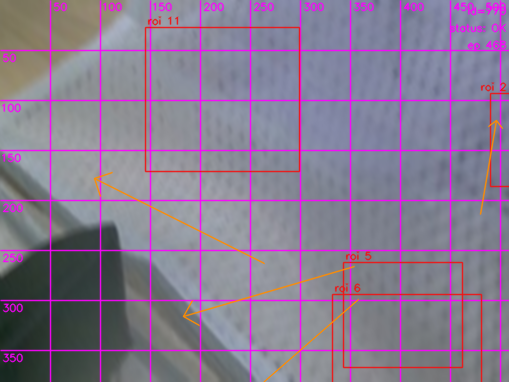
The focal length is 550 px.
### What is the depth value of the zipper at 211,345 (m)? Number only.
0.192

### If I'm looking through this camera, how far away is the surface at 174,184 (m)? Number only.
0.242

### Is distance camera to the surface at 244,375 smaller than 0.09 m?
nope

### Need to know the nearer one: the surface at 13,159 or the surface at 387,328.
surface at 387,328

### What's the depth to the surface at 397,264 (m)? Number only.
0.184

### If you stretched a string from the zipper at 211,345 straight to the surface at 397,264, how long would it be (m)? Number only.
0.070

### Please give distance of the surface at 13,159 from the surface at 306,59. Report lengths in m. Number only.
0.143

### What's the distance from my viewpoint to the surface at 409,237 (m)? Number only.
0.184

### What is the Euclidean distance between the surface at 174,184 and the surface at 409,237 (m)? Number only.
0.107

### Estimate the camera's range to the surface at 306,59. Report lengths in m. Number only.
0.233

